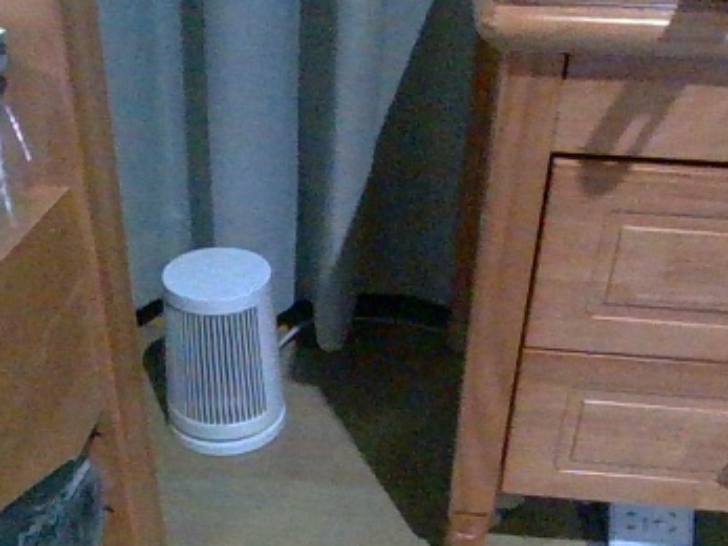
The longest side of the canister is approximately 0.221 metres.
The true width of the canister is 0.115 metres.
